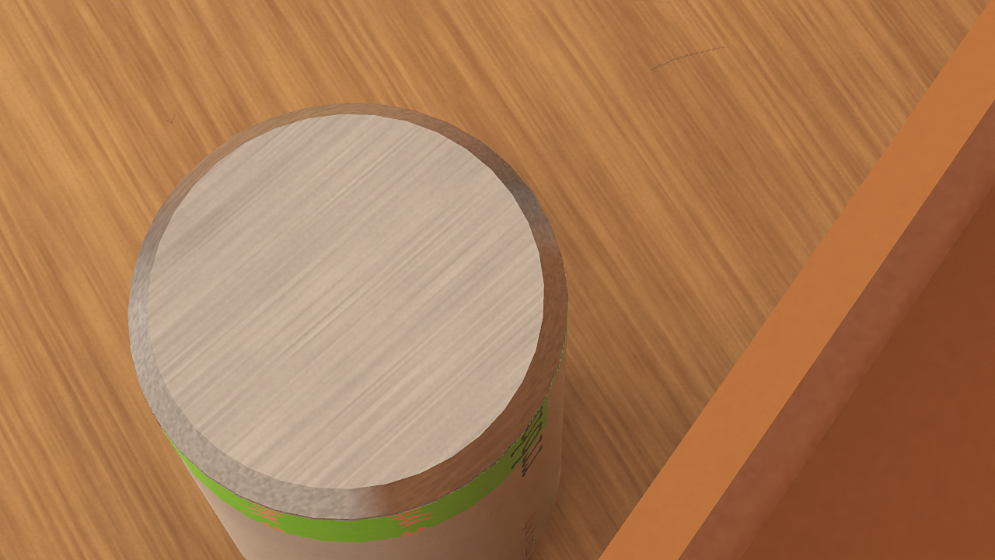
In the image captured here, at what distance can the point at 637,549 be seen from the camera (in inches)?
10.34

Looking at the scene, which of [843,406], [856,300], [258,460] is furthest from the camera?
[843,406]

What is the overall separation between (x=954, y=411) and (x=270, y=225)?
0.173 meters

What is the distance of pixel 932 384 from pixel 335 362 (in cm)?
16.3

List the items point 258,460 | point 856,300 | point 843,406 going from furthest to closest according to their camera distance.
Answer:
point 843,406
point 258,460
point 856,300

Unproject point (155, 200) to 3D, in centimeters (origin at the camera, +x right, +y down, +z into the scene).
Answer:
(-7.8, -1.8, 46.4)

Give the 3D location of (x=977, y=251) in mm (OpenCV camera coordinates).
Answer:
(107, -6, 453)

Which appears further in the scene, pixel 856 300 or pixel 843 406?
pixel 843 406

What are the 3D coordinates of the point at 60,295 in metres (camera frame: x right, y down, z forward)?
(-0.098, 0.003, 0.457)

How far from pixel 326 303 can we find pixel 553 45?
0.155m

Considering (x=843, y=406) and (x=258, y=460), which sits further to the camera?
(x=843, y=406)

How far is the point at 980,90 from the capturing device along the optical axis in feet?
0.930

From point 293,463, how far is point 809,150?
0.595 ft

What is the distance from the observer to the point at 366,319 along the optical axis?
33.7 centimetres

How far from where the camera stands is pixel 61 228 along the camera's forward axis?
46.2 cm

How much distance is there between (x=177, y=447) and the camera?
334 mm

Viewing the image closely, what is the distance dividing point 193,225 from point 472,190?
0.155 feet

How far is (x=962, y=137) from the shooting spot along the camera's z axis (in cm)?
28.1

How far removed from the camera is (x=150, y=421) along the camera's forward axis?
0.446 meters

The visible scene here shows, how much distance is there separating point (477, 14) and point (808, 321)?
22.2cm

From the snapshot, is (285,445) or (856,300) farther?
(285,445)

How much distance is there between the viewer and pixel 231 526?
37.9cm

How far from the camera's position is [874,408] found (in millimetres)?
441
